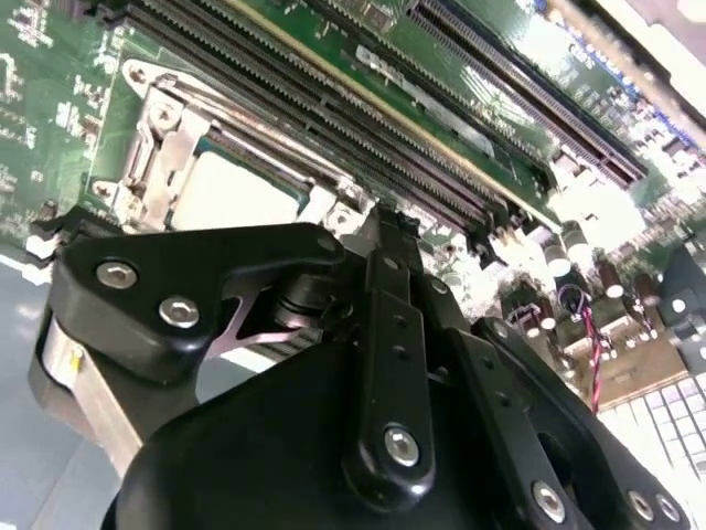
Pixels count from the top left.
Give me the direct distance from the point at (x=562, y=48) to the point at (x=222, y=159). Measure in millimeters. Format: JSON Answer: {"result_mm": 109}
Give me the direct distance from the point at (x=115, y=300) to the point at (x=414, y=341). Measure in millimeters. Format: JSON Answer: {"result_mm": 54}
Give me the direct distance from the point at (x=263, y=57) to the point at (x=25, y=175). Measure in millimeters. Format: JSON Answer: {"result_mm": 116}
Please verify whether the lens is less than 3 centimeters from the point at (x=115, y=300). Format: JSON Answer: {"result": false}
